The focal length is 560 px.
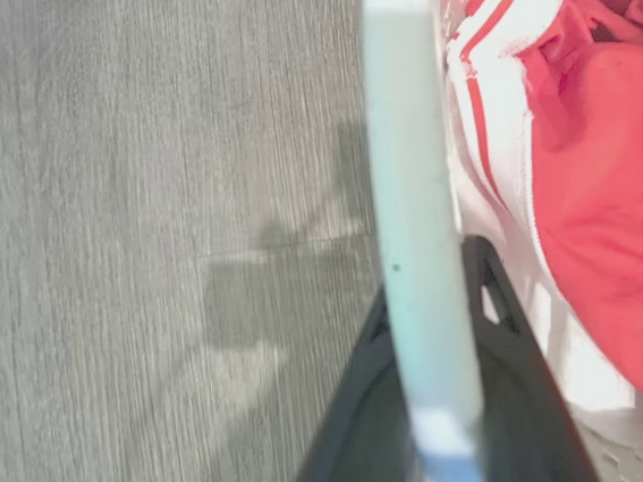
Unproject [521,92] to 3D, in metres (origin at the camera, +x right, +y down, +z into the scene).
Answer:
(0.057, -0.043, 0.152)

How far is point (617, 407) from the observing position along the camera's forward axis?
0.172 meters

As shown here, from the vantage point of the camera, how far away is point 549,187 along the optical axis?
15.0 cm

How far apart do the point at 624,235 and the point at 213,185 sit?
235 millimetres

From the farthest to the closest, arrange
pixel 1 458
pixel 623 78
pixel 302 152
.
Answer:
pixel 1 458, pixel 302 152, pixel 623 78

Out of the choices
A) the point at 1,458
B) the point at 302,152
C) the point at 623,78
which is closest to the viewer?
the point at 623,78

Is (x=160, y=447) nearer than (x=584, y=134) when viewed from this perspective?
No

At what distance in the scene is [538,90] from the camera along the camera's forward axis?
16.1cm

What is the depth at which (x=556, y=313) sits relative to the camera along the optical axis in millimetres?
164

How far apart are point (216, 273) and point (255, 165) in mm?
64

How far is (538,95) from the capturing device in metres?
0.160

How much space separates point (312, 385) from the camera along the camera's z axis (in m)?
0.326

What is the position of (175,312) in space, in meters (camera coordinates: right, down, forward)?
(-0.077, 0.038, 0.336)

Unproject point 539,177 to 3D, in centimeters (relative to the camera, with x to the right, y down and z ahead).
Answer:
(6.1, -1.8, 15.0)

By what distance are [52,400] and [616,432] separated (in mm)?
294

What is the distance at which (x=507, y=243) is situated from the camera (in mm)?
159

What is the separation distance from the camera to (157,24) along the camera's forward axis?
0.337 m

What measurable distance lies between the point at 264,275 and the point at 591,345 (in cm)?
19.9

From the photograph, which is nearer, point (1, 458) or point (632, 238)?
point (632, 238)

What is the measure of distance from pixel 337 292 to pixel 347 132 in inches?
3.56

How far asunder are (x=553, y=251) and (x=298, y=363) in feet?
0.654

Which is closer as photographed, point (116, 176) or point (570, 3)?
point (570, 3)

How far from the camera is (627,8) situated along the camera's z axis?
0.155 meters
